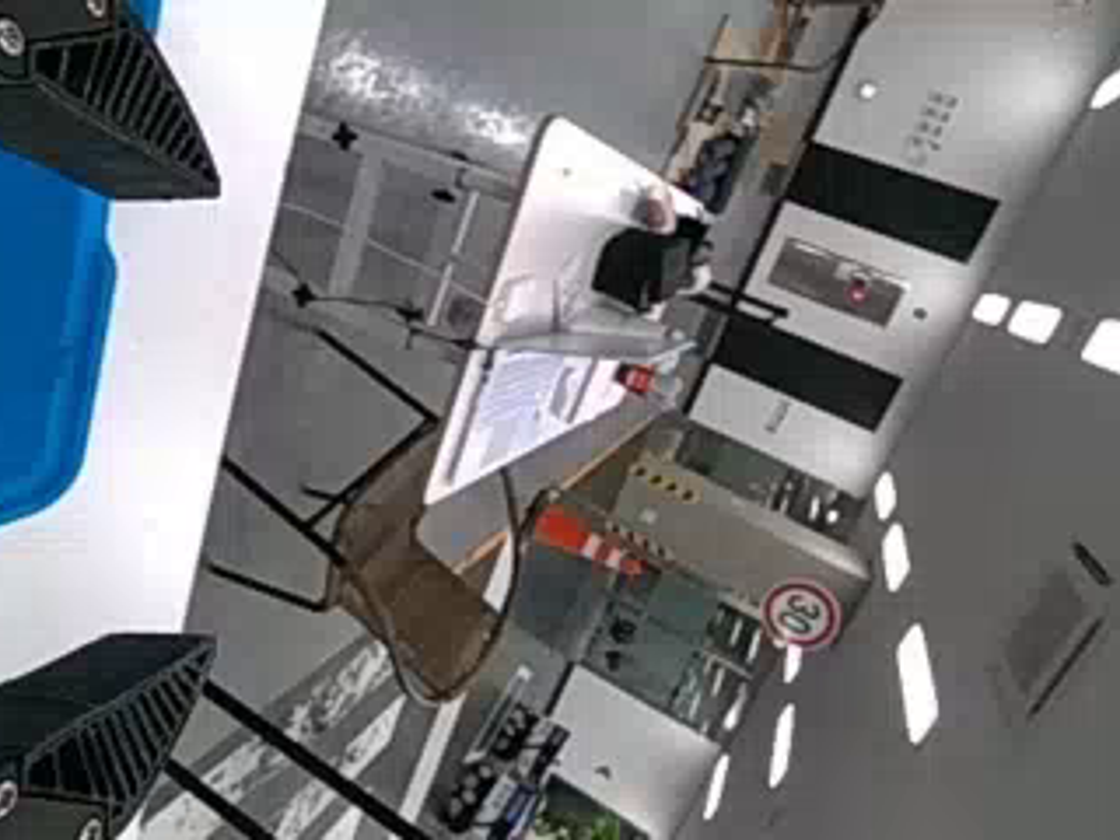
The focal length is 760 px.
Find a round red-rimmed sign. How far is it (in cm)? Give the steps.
Pixel: (799, 607)
Endpoints: (764, 616), (841, 616)
Span in the image = 841 − 764 = 77 px
Real span ≈ 44.1 cm
Distance from the camera = focal length × real span / span in the image = 760 × 44.1 / 77 = 435.3 cm
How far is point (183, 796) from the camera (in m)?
2.419
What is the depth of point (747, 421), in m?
9.719
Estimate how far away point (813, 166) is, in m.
8.253
